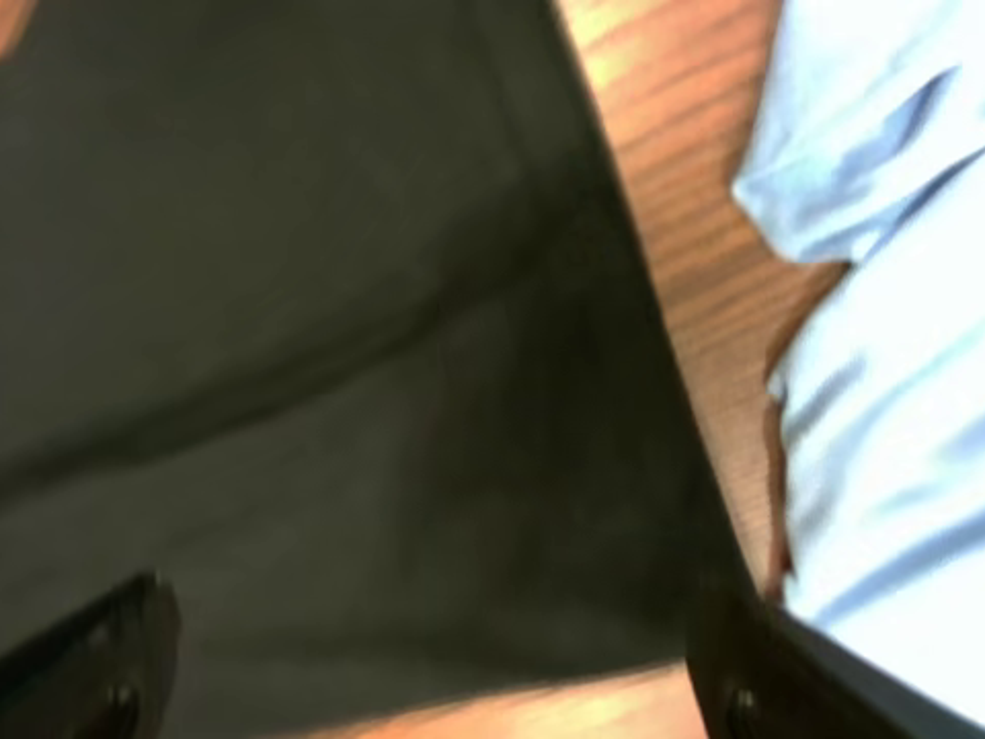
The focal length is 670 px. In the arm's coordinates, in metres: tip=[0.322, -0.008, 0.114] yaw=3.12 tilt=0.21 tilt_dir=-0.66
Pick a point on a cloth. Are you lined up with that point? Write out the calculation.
Cloth: pixel (918, 173)
Spot straight below the gripper: (498, 368)
Offset right in the picture ≈ 0.100 m
Offset up in the picture ≈ 0.058 m
Picture right, in the arm's axes = (cos(yaw), sin(yaw)) = (cos(3.12), sin(3.12)) = (-1.000, 0.022)
Picture up, in the arm's axes = (-sin(yaw), cos(yaw)) = (-0.022, -1.000)
Move = offset right × picture right + offset up × picture up = 0.100 × (-1.000, 0.022) + 0.058 × (-0.022, -1.000) = (-0.101, -0.056) m
Target = tip + move = (0.322, -0.008) + (-0.101, -0.056) = (0.221, -0.064) m
Length of the move = √((-0.101)² + (-0.056)²) = 0.115 m
Lined up (within 0.02 m)? 0.115 ≥ 0.02, so no
